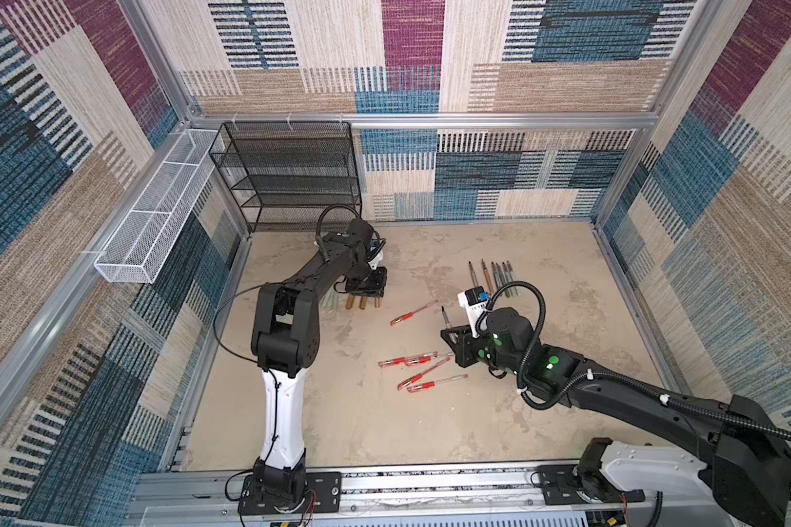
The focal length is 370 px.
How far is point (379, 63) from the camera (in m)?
0.86
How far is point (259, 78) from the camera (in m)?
0.88
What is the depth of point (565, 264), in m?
1.11
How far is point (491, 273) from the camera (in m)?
1.09
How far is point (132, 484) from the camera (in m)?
0.75
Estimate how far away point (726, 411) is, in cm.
44.8
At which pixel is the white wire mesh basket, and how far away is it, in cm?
(134, 250), 71.3 cm
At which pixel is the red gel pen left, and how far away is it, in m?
(405, 361), 0.921 m
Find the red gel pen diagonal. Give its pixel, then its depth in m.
(416, 377), 0.897 m
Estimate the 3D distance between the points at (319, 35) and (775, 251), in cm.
98.8
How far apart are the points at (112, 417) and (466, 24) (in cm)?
107.2
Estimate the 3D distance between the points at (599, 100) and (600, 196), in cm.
34.7
